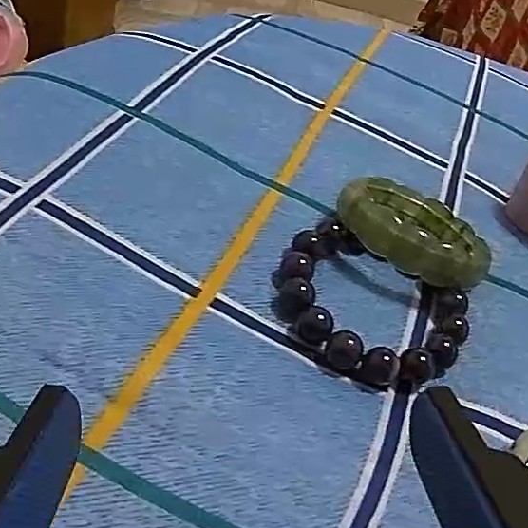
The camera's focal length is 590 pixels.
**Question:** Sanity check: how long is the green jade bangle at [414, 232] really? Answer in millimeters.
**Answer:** 70 mm.

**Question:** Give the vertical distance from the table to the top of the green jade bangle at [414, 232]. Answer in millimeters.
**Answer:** 22 mm.

